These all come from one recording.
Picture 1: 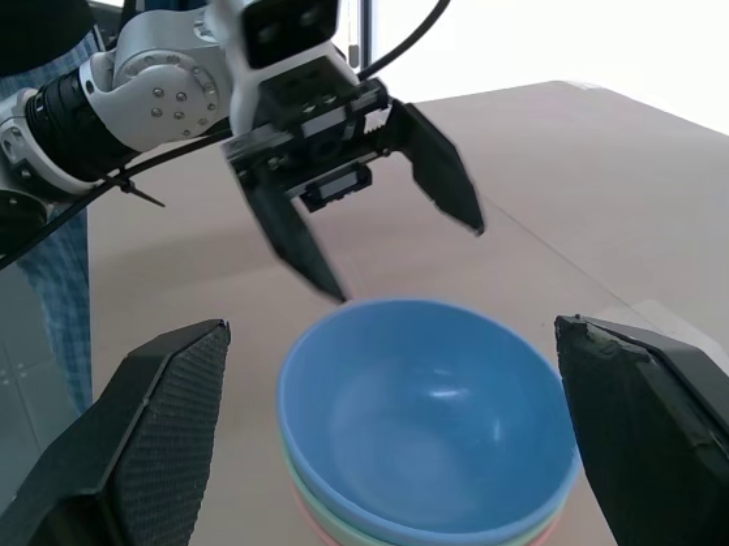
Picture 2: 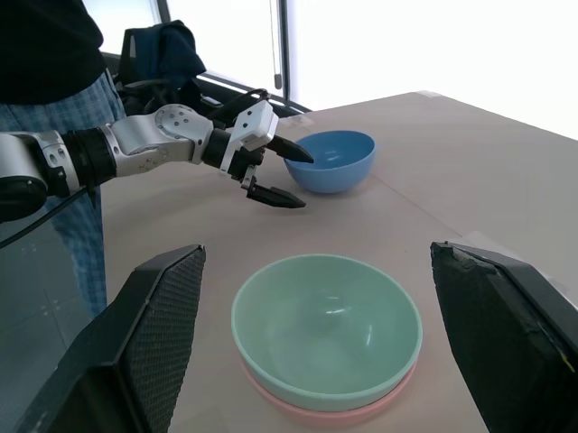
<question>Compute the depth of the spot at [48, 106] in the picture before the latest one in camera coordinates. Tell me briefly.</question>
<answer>Roughly 26.9 centimetres.</answer>
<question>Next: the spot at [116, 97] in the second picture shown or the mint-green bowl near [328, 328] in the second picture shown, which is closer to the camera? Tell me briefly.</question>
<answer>The closer one is the mint-green bowl near [328, 328] in the second picture shown.</answer>
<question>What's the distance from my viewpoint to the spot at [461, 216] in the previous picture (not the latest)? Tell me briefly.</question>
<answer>24.3 centimetres, roughly.</answer>
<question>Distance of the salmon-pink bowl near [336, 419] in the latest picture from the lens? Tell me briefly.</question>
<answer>I'd say 21.7 centimetres.</answer>
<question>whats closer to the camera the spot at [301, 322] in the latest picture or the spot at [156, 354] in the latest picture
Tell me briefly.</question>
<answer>The spot at [156, 354] in the latest picture.</answer>
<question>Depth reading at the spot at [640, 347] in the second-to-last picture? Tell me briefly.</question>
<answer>Looks like 7.8 centimetres.</answer>
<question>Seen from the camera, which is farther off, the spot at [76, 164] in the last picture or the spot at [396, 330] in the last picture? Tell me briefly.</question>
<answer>the spot at [76, 164] in the last picture</answer>
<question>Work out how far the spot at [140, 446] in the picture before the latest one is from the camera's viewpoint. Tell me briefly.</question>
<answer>Its depth is about 6.2 centimetres.</answer>
